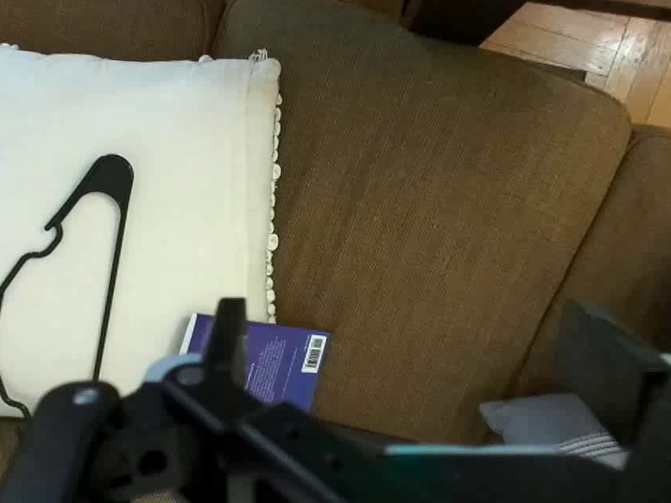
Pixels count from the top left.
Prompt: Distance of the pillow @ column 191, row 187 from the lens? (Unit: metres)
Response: 0.639 metres or so.

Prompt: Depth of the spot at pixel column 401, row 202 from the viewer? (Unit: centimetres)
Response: Maybe 75.7 centimetres.

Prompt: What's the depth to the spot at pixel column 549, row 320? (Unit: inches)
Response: 31.1 inches or so.

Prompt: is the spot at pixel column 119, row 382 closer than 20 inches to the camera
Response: no

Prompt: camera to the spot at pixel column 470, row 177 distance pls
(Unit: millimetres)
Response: The depth is 755 millimetres.

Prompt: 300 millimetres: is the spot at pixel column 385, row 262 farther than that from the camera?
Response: yes

